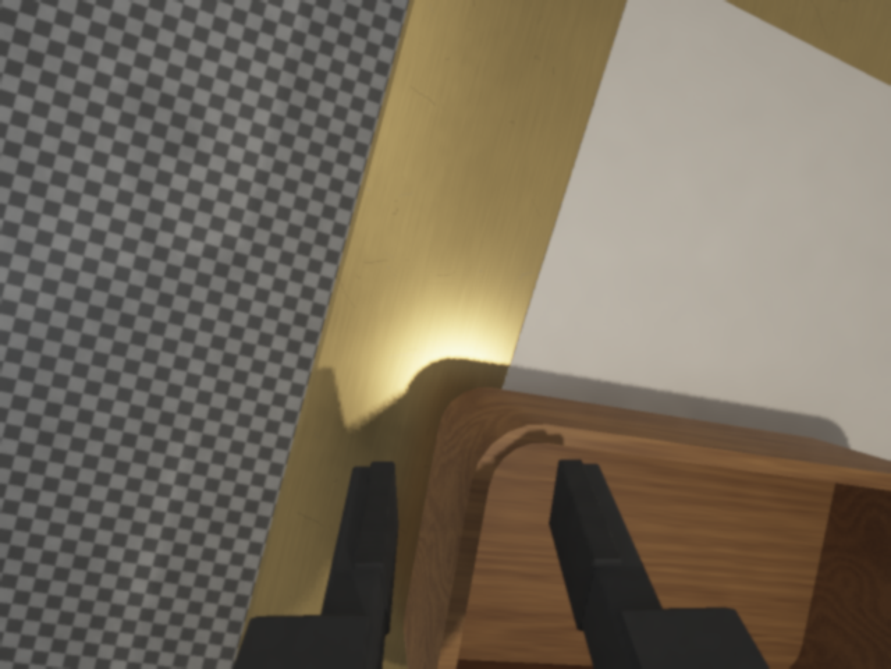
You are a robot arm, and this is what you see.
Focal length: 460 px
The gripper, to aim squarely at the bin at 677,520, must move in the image down.
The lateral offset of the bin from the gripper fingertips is 97 mm right.
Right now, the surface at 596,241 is 123 mm from the gripper tips.
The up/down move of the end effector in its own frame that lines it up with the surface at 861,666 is 123 mm down.
